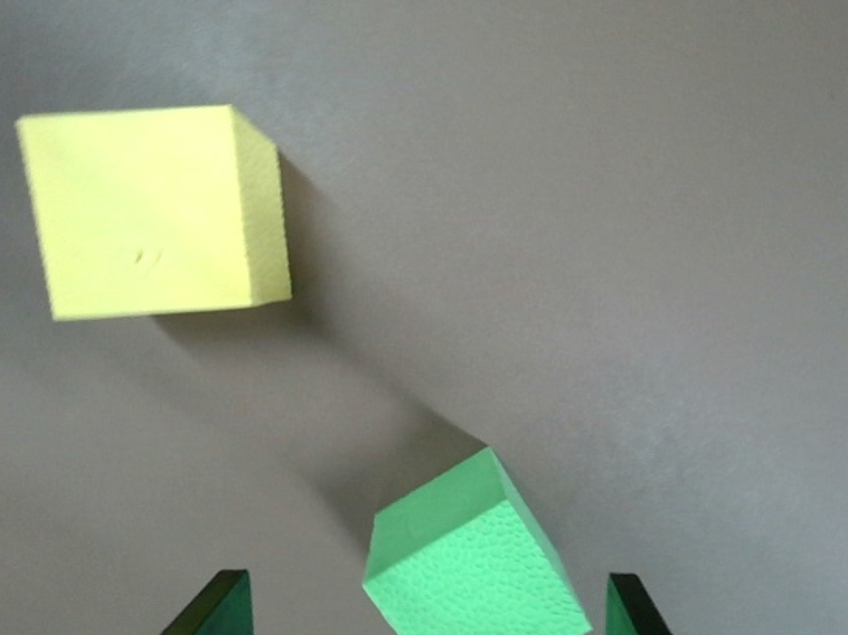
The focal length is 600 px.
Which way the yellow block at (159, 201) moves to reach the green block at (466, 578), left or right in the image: right.
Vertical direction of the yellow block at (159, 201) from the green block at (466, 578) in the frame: up
